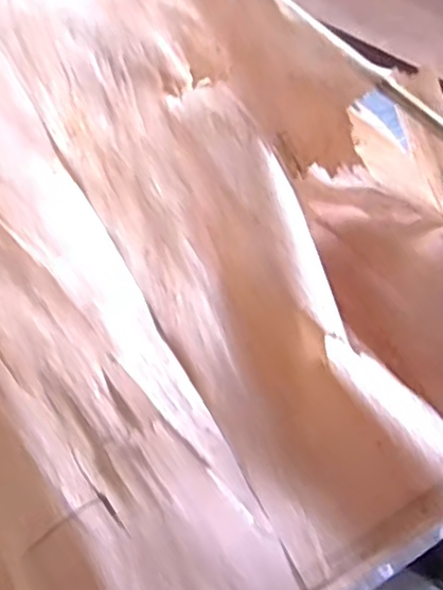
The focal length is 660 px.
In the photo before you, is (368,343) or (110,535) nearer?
(110,535)

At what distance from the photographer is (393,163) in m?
0.759

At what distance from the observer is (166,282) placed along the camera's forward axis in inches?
28.44

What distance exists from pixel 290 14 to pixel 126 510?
0.620 meters

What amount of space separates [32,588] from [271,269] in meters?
0.379

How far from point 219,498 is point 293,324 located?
178mm

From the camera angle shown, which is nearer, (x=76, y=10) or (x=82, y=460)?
(x=82, y=460)

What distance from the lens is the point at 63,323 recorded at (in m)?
0.690

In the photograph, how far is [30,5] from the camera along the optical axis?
0.976 metres

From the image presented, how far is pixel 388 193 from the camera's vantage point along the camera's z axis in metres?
0.759

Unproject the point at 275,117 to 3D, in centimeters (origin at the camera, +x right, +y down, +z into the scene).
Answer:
(6.0, -20.1, 77.6)

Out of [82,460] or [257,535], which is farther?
[82,460]

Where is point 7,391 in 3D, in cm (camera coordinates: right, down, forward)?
(-21.6, 9.8, 65.0)

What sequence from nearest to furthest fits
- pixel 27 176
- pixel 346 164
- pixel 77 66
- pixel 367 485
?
pixel 367 485 → pixel 346 164 → pixel 27 176 → pixel 77 66

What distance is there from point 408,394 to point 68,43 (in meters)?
0.666

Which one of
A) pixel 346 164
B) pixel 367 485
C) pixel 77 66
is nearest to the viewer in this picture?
pixel 367 485

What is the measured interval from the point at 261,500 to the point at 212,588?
85 mm

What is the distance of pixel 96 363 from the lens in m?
0.652

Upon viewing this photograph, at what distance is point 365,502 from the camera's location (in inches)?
20.98

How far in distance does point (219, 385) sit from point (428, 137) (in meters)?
0.327

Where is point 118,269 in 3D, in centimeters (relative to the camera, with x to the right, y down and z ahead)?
(-11.7, -2.8, 74.1)

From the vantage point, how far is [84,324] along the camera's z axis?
0.690 meters

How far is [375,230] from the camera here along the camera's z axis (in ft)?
2.275
